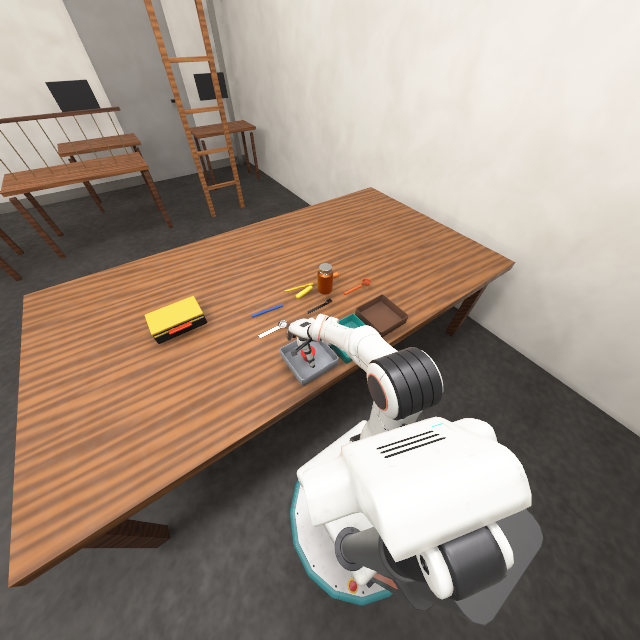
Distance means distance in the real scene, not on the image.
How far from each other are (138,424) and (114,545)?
52.4 cm

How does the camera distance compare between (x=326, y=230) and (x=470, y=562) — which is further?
(x=326, y=230)

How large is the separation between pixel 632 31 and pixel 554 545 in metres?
2.514

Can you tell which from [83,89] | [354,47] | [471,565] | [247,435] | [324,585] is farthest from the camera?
[83,89]

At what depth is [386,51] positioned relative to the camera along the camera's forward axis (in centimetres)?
207.6

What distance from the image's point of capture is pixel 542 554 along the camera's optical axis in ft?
4.552

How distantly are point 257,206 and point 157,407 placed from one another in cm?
349.7

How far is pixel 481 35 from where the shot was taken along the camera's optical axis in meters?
1.579

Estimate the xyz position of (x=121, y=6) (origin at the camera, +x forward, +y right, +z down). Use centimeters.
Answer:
(317.4, -240.5, -379.8)

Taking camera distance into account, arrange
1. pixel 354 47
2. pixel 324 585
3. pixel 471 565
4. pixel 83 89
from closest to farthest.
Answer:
1. pixel 471 565
2. pixel 324 585
3. pixel 354 47
4. pixel 83 89

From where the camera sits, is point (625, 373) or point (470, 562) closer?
point (470, 562)

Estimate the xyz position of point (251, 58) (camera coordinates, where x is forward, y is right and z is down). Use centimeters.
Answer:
(359.3, -94.0, -358.7)

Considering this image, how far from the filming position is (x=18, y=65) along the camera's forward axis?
3.035m

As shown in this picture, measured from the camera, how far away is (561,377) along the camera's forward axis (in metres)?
2.042

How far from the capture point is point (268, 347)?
4.249ft

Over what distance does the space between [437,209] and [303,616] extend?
2818 mm

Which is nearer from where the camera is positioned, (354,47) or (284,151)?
(354,47)

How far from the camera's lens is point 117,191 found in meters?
4.189

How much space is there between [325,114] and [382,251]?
83.62 inches

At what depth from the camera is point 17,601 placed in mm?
1257

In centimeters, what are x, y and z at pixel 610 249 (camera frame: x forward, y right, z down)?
(151.7, 168.2, -40.8)

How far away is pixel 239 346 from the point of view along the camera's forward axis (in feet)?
4.256

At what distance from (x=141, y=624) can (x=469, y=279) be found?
246.9cm
